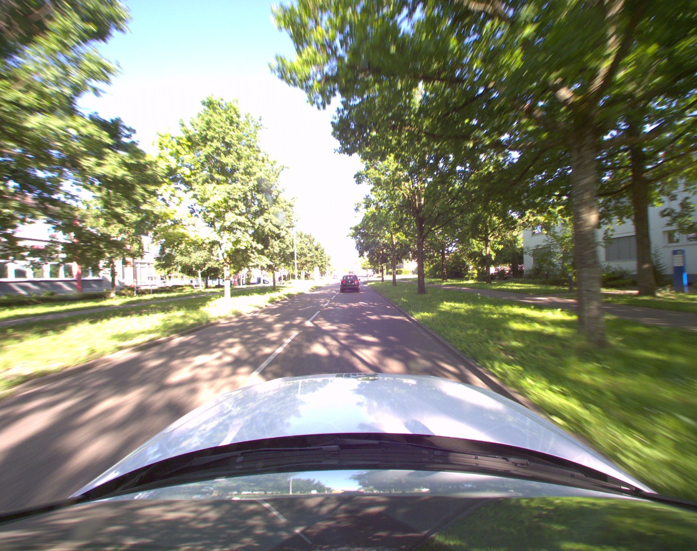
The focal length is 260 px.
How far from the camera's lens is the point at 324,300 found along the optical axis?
16219 mm

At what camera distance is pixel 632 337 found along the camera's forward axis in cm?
512

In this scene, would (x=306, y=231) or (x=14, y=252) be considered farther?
(x=306, y=231)

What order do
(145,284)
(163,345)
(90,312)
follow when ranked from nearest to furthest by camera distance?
1. (163,345)
2. (90,312)
3. (145,284)

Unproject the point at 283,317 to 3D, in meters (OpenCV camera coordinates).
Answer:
(-2.68, 1.64, 9.92)

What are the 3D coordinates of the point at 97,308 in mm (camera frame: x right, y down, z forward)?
(-14872, 1976, 15137)

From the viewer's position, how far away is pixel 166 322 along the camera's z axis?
8.55 meters

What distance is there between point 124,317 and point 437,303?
13319 mm

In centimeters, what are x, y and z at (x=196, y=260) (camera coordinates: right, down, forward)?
(-1823, -157, 3040)

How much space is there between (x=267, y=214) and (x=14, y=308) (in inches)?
594

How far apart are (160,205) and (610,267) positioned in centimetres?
2859

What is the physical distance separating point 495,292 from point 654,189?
32.0 feet

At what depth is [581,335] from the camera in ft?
15.6

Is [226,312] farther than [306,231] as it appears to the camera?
No

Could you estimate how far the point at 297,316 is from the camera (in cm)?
1008

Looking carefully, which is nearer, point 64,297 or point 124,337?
point 124,337

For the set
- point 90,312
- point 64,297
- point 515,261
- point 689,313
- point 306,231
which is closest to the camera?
point 689,313

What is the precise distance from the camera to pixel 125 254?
30.1ft

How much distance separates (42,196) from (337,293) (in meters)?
17.4

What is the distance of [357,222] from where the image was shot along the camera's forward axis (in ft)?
93.5

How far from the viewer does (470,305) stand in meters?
11.2

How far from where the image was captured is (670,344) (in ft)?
14.4

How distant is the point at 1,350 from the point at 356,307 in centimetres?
1031
